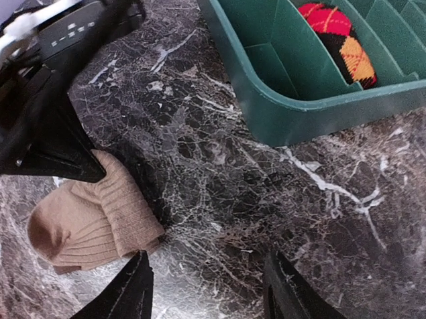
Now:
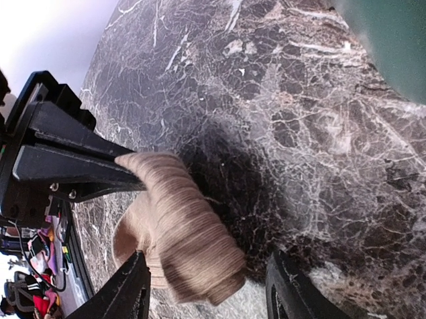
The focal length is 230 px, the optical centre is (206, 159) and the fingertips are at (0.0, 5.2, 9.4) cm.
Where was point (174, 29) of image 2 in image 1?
[103, 50]
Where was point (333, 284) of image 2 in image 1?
[217, 235]
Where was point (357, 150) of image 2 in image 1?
[228, 163]
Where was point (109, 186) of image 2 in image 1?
[58, 168]
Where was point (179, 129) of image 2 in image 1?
[100, 135]
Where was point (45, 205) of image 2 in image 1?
out of view
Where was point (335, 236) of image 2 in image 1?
[215, 208]
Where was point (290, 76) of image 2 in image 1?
[193, 117]
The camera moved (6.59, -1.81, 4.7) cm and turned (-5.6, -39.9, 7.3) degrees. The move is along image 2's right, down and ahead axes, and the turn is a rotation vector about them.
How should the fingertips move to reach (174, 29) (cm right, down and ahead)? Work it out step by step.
Match in image 1: (103, 50)
Lens distortion: too large to triangulate
Estimated depth ≈ 20.0 cm
Right of the camera ≈ -3.1 cm
Down from the camera ≈ -12.8 cm
From the fingertips = (right, down, depth) − fingertips = (-3.1, -12.8, 20.0) − (0.0, 5.2, 9.4) = (-3.1, -18.0, 10.6) cm
Between the fingers? no
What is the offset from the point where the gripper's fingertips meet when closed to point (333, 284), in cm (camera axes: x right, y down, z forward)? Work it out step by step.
Match in image 1: (217, 235)
Lens distortion: too large to triangulate
Estimated depth ≈ 7.6 cm
Right of the camera ≈ 5.2 cm
Down from the camera ≈ 5.2 cm
From the fingertips = (right, down, depth) − fingertips = (5.2, 5.2, 7.6) − (0.0, 5.2, 9.4) = (5.2, 0.0, -1.8) cm
Between the fingers? no
